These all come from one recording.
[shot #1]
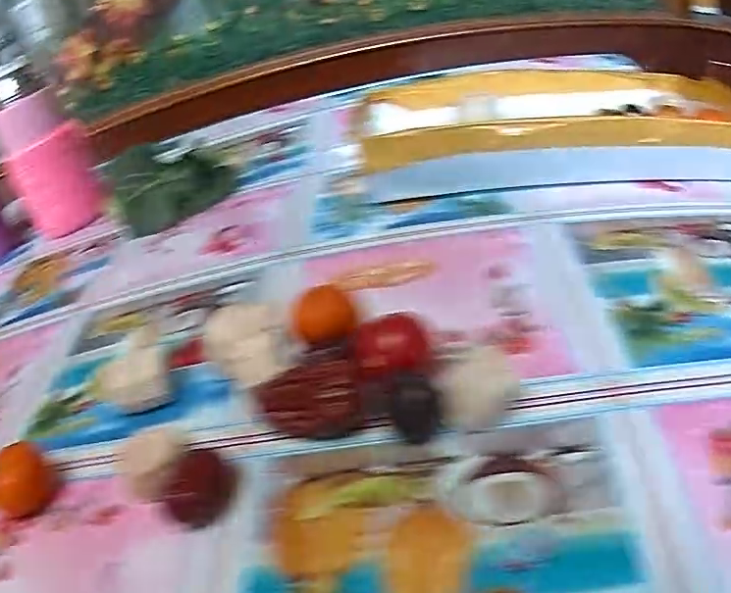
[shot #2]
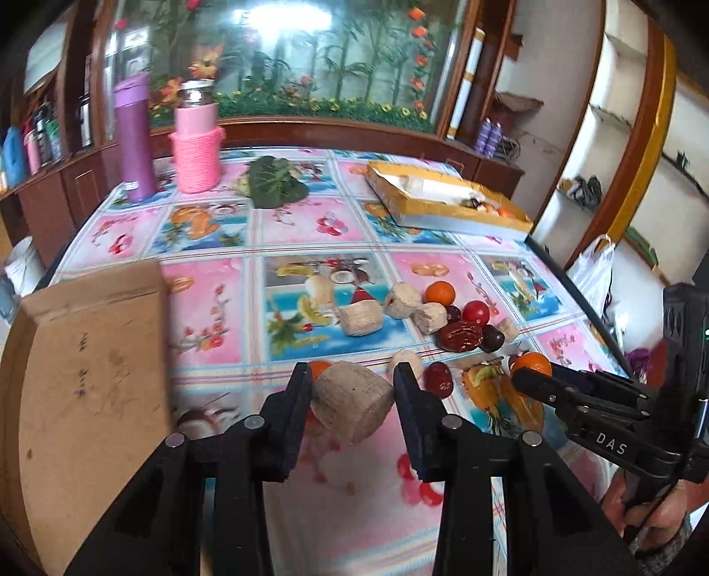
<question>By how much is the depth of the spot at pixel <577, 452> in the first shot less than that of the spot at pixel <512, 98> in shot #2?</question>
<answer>34.9 in</answer>
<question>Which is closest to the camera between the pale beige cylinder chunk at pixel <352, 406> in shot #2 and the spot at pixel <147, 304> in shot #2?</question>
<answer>the pale beige cylinder chunk at pixel <352, 406> in shot #2</answer>
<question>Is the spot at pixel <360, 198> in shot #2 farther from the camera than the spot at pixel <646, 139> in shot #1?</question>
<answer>yep</answer>
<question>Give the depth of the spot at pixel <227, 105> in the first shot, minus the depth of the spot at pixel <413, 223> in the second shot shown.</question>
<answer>37.1 in</answer>
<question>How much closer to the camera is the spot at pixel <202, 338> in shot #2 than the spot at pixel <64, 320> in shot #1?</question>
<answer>6.7 in</answer>
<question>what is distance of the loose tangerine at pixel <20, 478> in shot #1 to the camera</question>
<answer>8.3 in</answer>
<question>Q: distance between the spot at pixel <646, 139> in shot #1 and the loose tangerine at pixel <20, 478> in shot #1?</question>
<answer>15.3 in</answer>
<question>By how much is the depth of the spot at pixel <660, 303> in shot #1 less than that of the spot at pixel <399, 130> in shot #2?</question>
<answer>36.4 in</answer>
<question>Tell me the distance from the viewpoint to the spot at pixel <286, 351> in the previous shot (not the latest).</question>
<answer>9.4 in</answer>
